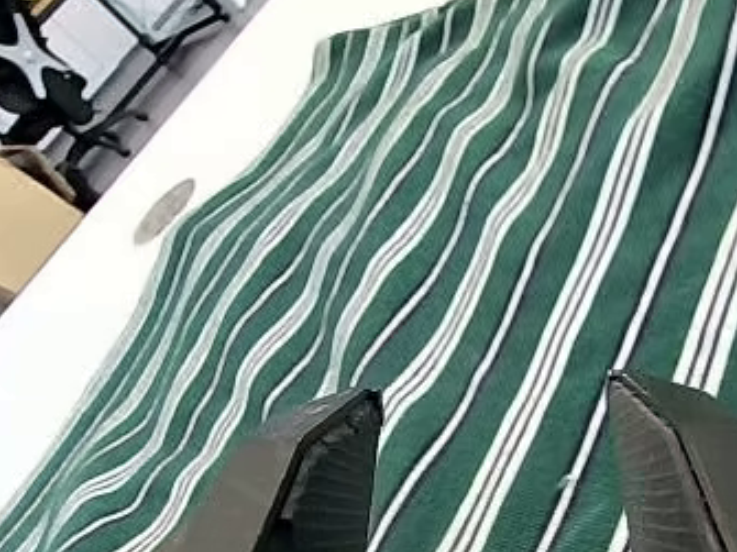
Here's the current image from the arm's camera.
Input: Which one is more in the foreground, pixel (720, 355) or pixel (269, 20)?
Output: pixel (720, 355)
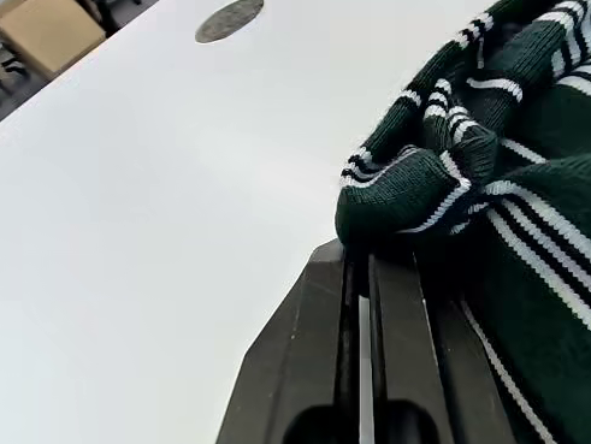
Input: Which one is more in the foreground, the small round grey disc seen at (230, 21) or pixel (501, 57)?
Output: pixel (501, 57)
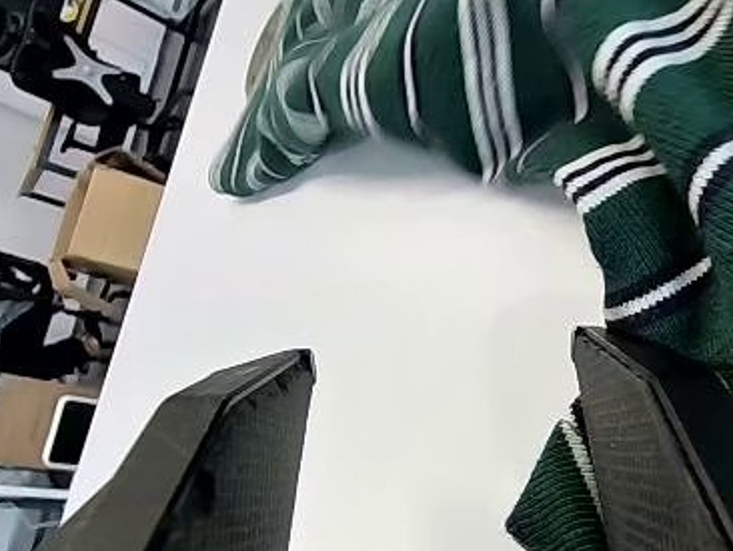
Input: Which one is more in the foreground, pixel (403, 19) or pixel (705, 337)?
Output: pixel (705, 337)
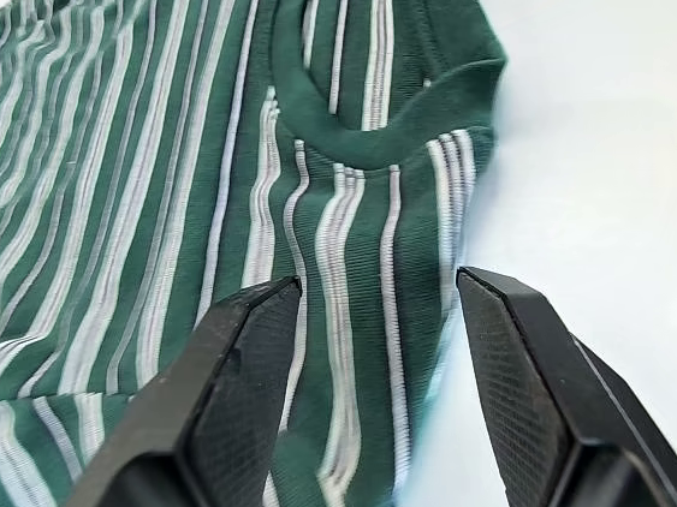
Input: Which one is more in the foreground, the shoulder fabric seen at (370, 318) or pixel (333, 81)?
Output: the shoulder fabric seen at (370, 318)
